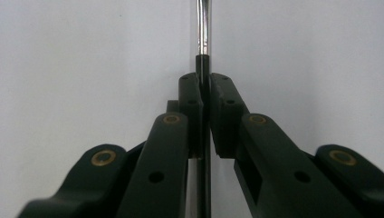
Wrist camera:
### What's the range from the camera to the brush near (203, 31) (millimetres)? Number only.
110

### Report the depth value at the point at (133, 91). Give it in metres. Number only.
0.110

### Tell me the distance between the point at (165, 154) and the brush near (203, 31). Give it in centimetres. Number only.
7.7

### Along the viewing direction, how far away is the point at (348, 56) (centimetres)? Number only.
11.0

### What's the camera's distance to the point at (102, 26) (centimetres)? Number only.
11.1

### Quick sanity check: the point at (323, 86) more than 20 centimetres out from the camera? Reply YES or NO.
NO.

